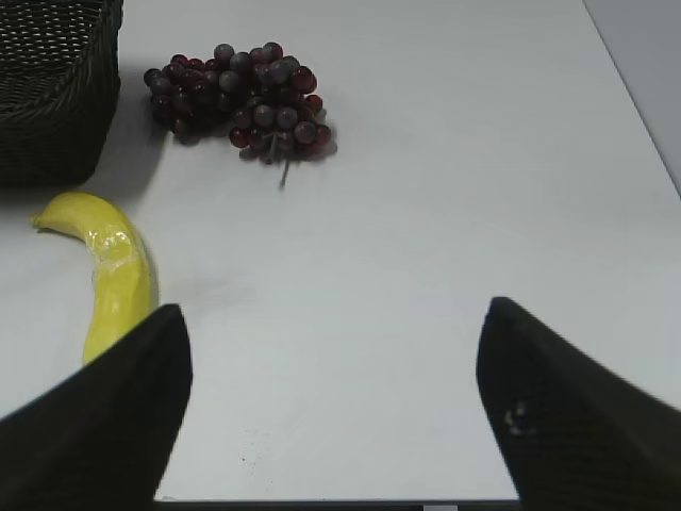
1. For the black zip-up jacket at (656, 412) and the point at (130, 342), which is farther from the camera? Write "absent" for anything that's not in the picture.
absent
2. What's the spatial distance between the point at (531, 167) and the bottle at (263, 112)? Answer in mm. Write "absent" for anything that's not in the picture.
absent
